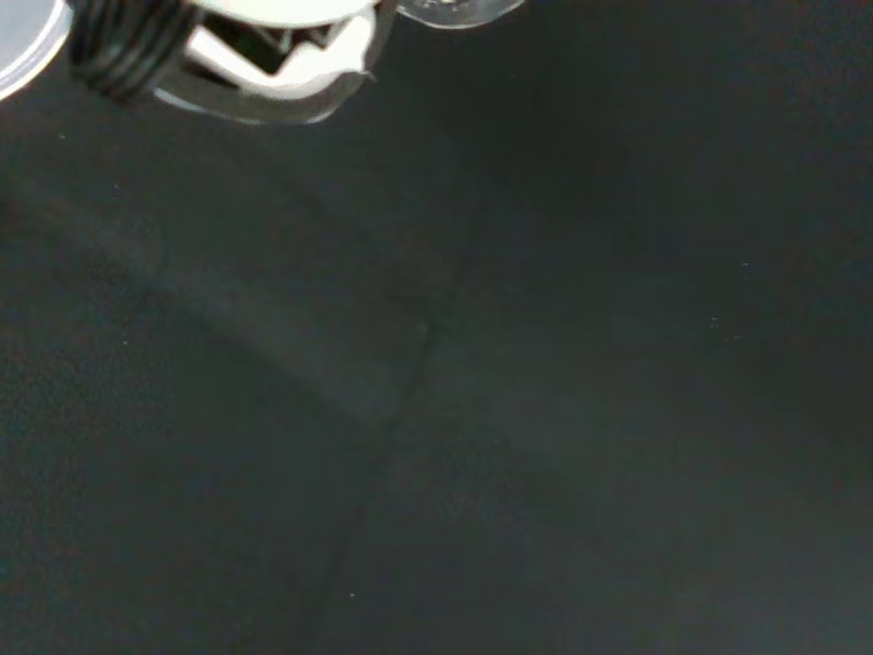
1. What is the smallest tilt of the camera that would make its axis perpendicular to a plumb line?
54°.
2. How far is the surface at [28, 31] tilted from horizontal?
9°.
